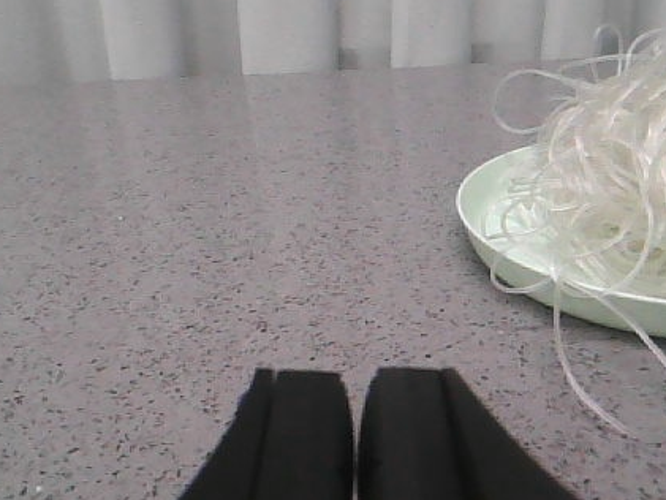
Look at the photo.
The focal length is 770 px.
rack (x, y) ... not visible
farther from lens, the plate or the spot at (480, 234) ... the plate
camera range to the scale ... not in the image
